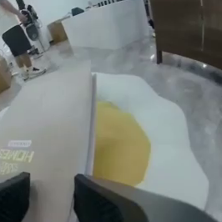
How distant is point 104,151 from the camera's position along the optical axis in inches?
14.27

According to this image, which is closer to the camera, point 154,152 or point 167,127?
point 154,152

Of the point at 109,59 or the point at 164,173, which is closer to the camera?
the point at 164,173

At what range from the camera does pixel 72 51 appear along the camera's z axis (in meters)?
2.038

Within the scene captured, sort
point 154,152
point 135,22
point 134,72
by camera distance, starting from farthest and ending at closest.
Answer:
point 135,22 > point 134,72 > point 154,152

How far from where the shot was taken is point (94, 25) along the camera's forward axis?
1.568m

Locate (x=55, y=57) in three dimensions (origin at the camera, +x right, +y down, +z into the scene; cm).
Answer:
(-94.9, -102.4, 207.7)

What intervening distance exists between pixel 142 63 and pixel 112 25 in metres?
0.647

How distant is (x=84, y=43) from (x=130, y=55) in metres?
1.038

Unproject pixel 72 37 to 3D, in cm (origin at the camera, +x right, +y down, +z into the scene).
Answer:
(-64.1, -143.0, 219.5)

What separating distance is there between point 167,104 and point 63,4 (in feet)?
15.077

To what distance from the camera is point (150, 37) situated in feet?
5.711

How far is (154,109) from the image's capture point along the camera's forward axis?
46.2cm

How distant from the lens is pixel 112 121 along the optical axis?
0.439 metres

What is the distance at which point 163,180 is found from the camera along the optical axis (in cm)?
29.9

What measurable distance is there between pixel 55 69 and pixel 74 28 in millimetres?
957

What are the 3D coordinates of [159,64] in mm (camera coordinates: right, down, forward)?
(443, -392, 1149)

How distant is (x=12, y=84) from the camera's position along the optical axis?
64.17 inches

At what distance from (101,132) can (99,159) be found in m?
0.091

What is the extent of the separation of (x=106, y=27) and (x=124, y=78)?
1.265m

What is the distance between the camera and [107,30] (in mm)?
1491

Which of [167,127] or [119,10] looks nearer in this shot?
[167,127]

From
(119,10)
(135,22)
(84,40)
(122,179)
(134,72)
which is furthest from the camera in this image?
(84,40)
